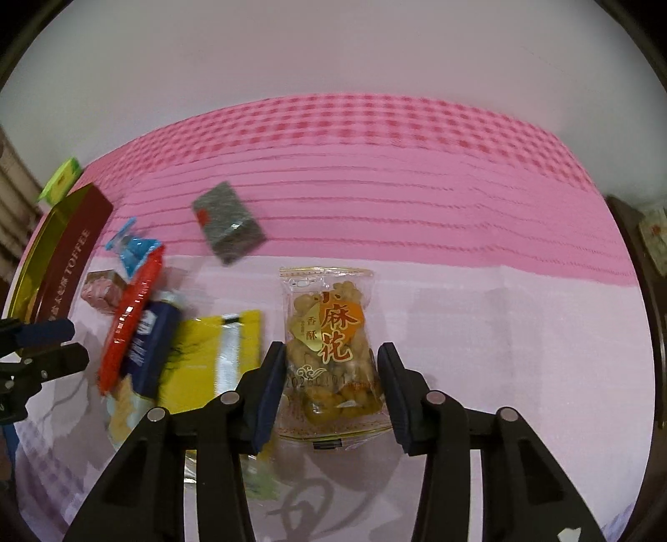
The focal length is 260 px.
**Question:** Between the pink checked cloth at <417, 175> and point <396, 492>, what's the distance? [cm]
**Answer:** 22.8

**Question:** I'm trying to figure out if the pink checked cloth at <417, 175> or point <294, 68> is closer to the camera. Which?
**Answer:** pink checked cloth at <417, 175>

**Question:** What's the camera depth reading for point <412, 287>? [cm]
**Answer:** 15.2

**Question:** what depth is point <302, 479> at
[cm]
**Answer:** 10.6

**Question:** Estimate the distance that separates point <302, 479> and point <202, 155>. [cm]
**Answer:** 32.6

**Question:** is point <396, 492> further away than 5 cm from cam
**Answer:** yes

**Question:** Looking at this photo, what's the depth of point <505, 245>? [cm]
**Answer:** 15.9

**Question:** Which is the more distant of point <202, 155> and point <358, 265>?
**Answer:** point <202, 155>

